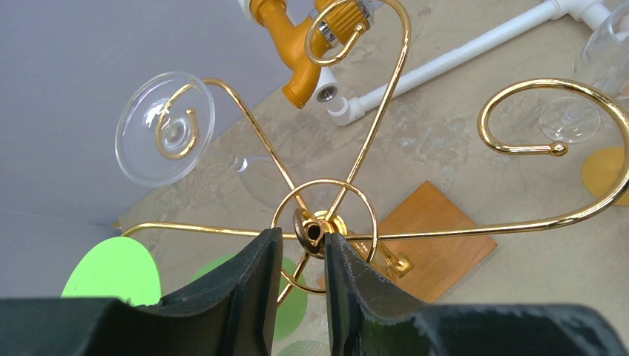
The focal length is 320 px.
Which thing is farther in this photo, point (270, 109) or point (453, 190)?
point (270, 109)

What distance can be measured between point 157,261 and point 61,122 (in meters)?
0.276

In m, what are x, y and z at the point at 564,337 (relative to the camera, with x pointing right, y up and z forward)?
(0.024, -0.015, 0.031)

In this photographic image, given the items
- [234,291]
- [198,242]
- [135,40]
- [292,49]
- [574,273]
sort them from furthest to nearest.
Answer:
1. [198,242]
2. [135,40]
3. [574,273]
4. [292,49]
5. [234,291]

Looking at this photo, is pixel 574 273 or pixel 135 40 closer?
pixel 574 273

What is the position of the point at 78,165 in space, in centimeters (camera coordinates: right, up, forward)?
(-38.5, 2.3, 50.8)

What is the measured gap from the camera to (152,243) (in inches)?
23.42

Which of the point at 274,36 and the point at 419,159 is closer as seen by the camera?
the point at 274,36

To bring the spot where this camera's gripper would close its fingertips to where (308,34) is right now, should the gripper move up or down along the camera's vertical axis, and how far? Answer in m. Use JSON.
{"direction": "up", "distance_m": 0.122}

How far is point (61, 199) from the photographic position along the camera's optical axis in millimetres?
540

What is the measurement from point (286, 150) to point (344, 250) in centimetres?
45.4

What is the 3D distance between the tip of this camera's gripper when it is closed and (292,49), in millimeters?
139

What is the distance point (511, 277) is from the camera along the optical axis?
1.293 feet

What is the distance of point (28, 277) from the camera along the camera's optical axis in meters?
0.461

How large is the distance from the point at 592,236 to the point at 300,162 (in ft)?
1.330

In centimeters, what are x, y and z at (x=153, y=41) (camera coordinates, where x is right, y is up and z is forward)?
(-22.4, 18.6, 43.0)

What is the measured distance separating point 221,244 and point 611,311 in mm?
530

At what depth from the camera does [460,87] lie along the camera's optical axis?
482 millimetres

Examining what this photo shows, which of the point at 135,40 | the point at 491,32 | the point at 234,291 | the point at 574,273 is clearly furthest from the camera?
the point at 491,32

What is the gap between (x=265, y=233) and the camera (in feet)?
0.432

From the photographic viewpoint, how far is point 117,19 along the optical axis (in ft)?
1.273

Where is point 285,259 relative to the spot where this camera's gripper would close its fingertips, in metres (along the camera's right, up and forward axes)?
(-0.043, -0.097, 0.336)

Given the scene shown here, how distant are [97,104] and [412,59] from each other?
1.585ft

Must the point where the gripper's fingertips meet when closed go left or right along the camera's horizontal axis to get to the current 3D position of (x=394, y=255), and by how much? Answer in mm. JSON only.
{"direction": "right", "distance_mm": 109}

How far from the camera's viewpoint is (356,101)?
499 millimetres

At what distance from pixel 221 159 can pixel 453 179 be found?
1.316 ft

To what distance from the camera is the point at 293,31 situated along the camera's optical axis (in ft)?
0.740
